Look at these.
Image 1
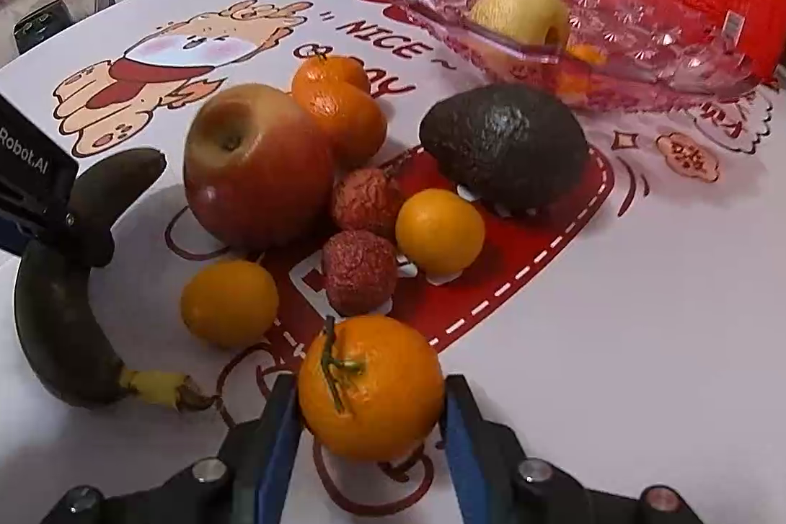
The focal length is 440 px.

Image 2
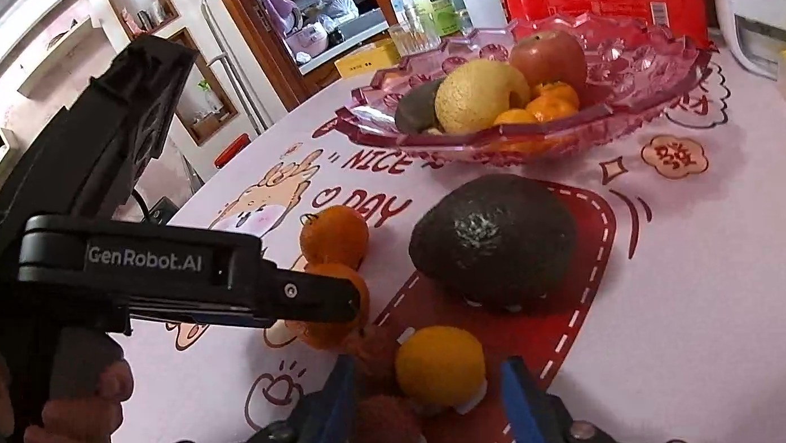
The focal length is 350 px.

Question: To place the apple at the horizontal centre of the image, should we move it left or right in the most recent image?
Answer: Left

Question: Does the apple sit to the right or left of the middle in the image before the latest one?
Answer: Left

